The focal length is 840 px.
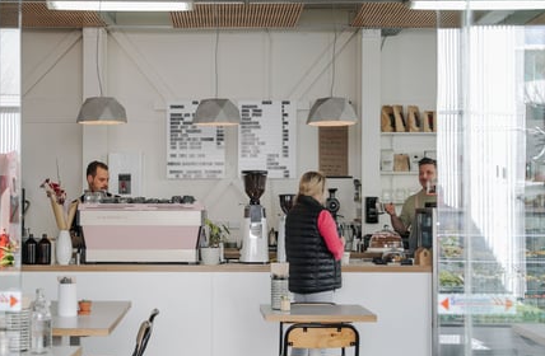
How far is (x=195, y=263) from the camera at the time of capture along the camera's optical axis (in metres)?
6.66

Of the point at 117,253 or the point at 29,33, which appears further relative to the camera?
the point at 29,33

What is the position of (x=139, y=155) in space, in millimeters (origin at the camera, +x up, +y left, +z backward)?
(260, 1556, -9776)

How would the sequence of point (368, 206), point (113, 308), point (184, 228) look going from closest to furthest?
point (113, 308) → point (184, 228) → point (368, 206)

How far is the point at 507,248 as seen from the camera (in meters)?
2.66

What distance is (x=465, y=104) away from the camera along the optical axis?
2647 millimetres

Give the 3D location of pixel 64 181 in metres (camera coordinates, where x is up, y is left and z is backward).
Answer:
(-0.04, 2.44, -9.74)

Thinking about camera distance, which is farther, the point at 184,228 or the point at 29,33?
the point at 29,33

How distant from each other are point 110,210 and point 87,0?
2139 mm

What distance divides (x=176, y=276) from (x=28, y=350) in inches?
112

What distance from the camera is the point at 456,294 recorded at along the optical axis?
105 inches

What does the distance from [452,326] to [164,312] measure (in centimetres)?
423

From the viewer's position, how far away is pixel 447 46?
2.73 meters

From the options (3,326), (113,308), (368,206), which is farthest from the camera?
(368,206)

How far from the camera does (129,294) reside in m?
6.57

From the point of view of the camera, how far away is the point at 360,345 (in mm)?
6719

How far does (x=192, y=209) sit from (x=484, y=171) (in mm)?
4008

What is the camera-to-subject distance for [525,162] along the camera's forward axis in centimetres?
265

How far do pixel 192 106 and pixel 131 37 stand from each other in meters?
1.08

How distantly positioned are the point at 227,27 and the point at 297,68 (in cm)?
116

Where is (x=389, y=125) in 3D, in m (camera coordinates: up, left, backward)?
(0.61, -1.33, -9.71)

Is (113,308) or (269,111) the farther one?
(269,111)

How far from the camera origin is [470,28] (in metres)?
2.63
